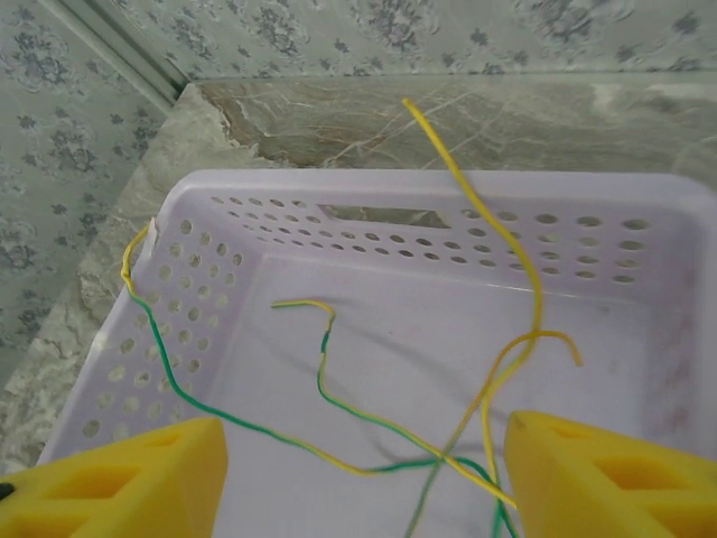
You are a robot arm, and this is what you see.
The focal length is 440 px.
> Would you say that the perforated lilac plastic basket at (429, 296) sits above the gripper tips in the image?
Yep.
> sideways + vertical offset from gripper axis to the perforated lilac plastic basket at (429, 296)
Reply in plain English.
Aligning the claw with the perforated lilac plastic basket at (429, 296) in gripper coordinates takes 0.038 m right and 0.047 m down.
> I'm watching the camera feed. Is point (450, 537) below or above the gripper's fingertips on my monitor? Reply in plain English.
Point (450, 537) appears below the gripper's fingertips in the image.
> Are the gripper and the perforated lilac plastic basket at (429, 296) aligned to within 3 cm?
Nope.
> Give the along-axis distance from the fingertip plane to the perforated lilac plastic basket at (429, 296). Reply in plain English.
The fingertips would come level with the perforated lilac plastic basket at (429, 296) after a forward move of 0.146 m.
